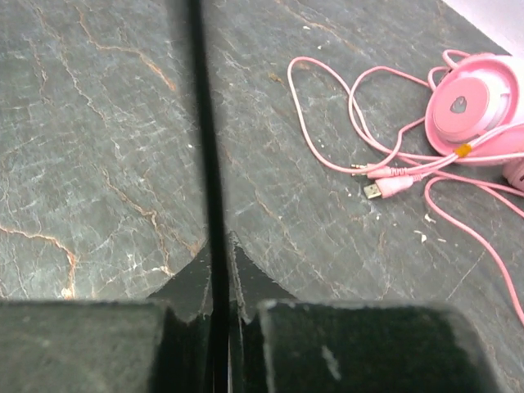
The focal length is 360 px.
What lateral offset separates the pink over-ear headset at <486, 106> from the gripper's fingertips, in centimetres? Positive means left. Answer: -23.0
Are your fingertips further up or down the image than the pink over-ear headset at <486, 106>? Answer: down
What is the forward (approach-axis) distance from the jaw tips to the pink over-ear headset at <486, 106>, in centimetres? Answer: 17.5
